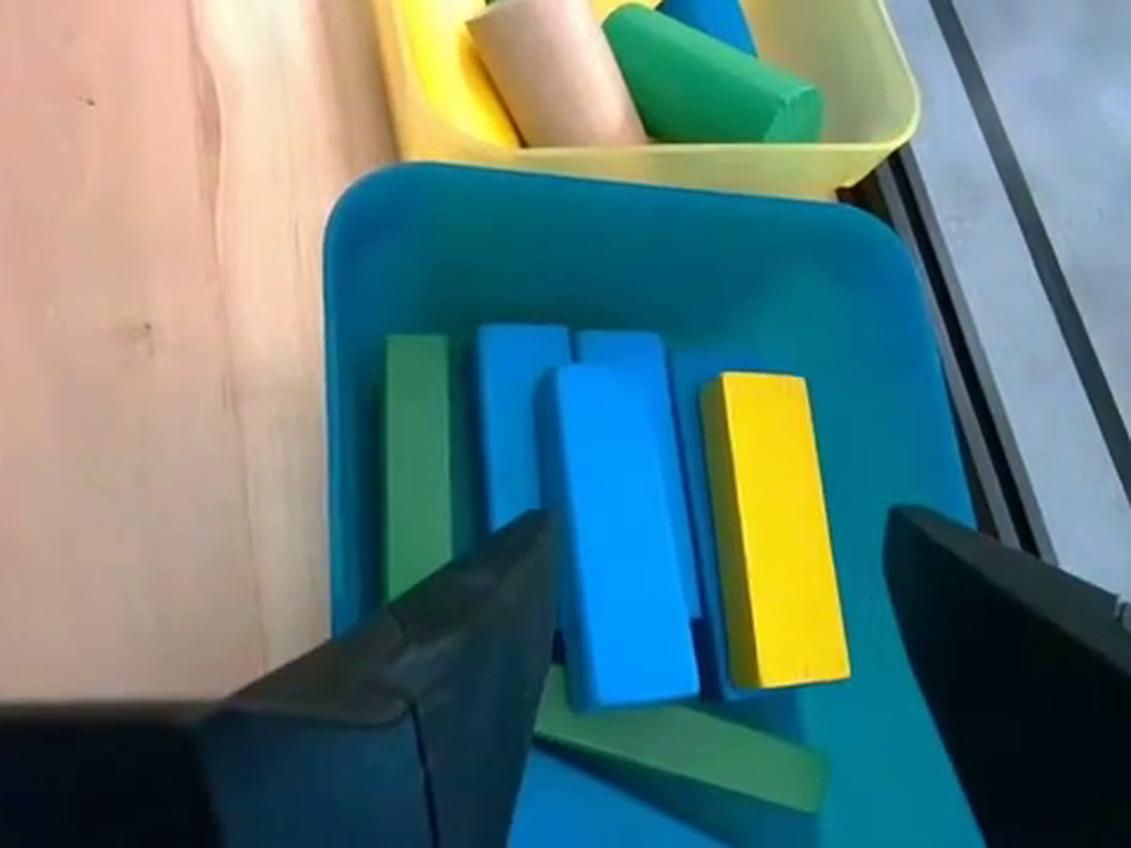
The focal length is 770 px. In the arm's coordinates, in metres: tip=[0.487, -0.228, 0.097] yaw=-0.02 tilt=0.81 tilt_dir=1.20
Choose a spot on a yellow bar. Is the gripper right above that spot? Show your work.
Yellow bar: at (769, 524)
Where the gripper would land: (587, 611)
Offset right in the image: about 0.043 m
Offset up in the image: about 0.022 m
Image right, in the arm's axes = (cos(yaw), sin(yaw)) = (cos(-0.02), sin(-0.02)) = (1.000, -0.020)
Image up, in the arm's axes = (-sin(yaw), cos(yaw)) = (0.020, 1.000)
Move = offset right * image right + offset up * image up = 0.043 * (1.000, -0.020) + 0.022 * (0.020, 1.000) = (0.043, 0.021) m
Goal = tip + move = (0.487, -0.228) + (0.043, 0.021) = (0.530, -0.207) m
Distance to move = sqrt(0.043^2 + 0.021^2) = 0.048 m
Lined up (within 0.02 m)? 0.048 >= 0.02, so no
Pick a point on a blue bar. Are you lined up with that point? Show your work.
Blue bar: at (613, 531)
Where the gripper would land: (587, 611)
Offset right in the image: about 0.005 m
Offset up in the image: about 0.017 m
Image right, in the arm's axes = (cos(yaw), sin(yaw)) = (cos(-0.02), sin(-0.02)) = (1.000, -0.020)
Image up, in the arm's axes = (-sin(yaw), cos(yaw)) = (0.020, 1.000)
Move = offset right * image right + offset up * image up = 0.005 * (1.000, -0.020) + 0.017 * (0.020, 1.000) = (0.005, 0.017) m
Goal = tip + move = (0.487, -0.228) + (0.005, 0.017) = (0.492, -0.211) m
Distance to move = sqrt(0.005^2 + 0.017^2) = 0.018 m
Lined up (within 0.02 m)? 0.018 < 0.02, so yes
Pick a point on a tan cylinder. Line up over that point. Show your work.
Tan cylinder: at (557, 76)
Where the gripper would land: (587, 611)
Offset right in the image: about -0.019 m
Offset up in the image: about 0.119 m
Image right, in the arm's axes = (cos(yaw), sin(yaw)) = (cos(-0.02), sin(-0.02)) = (1.000, -0.020)
Image up, in the arm's axes = (-sin(yaw), cos(yaw)) = (0.020, 1.000)
Move = offset right * image right + offset up * image up = -0.019 * (1.000, -0.020) + 0.119 * (0.020, 1.000) = (-0.017, 0.119) m
Goal = tip + move = (0.487, -0.228) + (-0.017, 0.119) = (0.470, -0.109) m
Distance to move = sqrt((-0.017)^2 + 0.119^2) = 0.120 m
Already lined up (within 0.02 m)? 0.120 >= 0.02, so no
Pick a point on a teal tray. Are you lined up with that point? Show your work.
Teal tray: at (382, 260)
Where the gripper would land: (587, 611)
Offset right in the image: about -0.051 m
Offset up in the image: about 0.061 m
Image right, in the arm's axes = (cos(yaw), sin(yaw)) = (cos(-0.02), sin(-0.02)) = (1.000, -0.020)
Image up, in the arm's axes = (-sin(yaw), cos(yaw)) = (0.020, 1.000)
Move = offset right * image right + offset up * image up = -0.051 * (1.000, -0.020) + 0.061 * (0.020, 1.000) = (-0.050, 0.062) m
Goal = tip + move = (0.487, -0.228) + (-0.050, 0.062) = (0.437, -0.166) m
Distance to move = sqrt((-0.050)^2 + 0.062^2) = 0.080 m
Lined up (within 0.02 m)? 0.080 >= 0.02, so no
